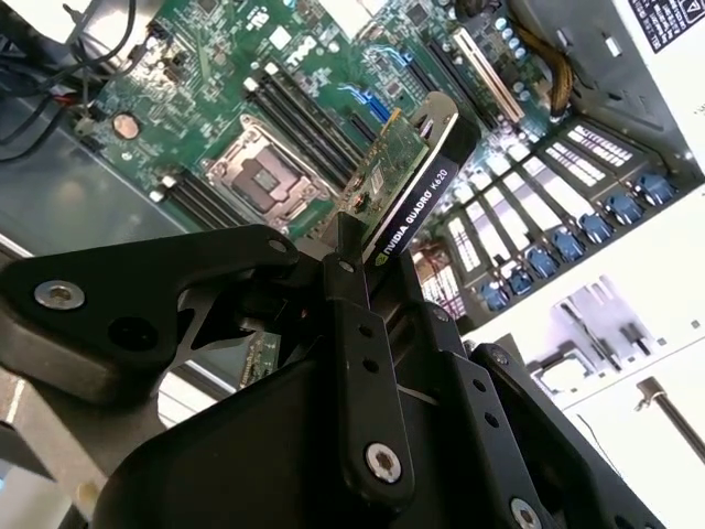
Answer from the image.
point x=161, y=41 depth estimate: 33.6 cm
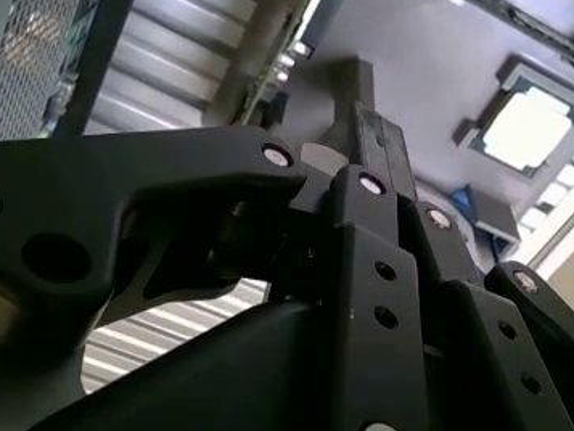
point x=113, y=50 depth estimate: 35.5 cm
